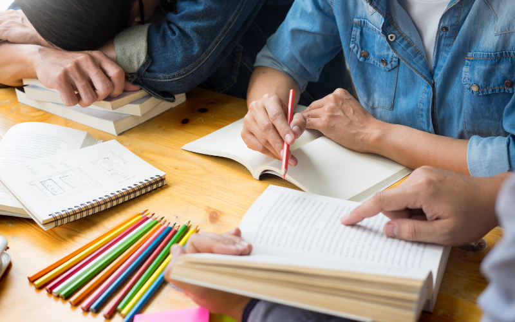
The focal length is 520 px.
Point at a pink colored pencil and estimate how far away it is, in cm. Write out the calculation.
Pixel: (94, 255)
Endpoints: (46, 290), (147, 217)
Apparent size = sqrt((147 - 46)^2 + (290 - 217)^2) = 125 px
Actual size ≈ 14.3 cm
Distance = focal length * actual size / apparent size = 520 * 14.3 / 125 = 59.5 cm
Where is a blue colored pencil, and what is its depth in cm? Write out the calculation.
Pixel: (128, 272)
Endpoints: (91, 311), (171, 227)
Apparent size = sqrt((171 - 91)^2 + (311 - 227)^2) = 116 px
Actual size ≈ 12.9 cm
Distance = focal length * actual size / apparent size = 520 * 12.9 / 116 = 57.8 cm
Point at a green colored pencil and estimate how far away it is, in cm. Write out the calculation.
Pixel: (104, 261)
Endpoints: (60, 296), (156, 220)
Apparent size = sqrt((156 - 60)^2 + (296 - 220)^2) = 122 px
Actual size ≈ 13.9 cm
Distance = focal length * actual size / apparent size = 520 * 13.9 / 122 = 59.2 cm
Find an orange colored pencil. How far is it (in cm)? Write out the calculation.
Pixel: (80, 249)
Endpoints: (29, 280), (147, 209)
Apparent size = sqrt((147 - 29)^2 + (280 - 209)^2) = 138 px
Actual size ≈ 16.0 cm
Distance = focal length * actual size / apparent size = 520 * 16.0 / 138 = 60.3 cm
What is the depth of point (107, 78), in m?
0.916
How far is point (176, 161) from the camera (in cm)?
83.3
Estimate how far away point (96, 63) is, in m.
0.925
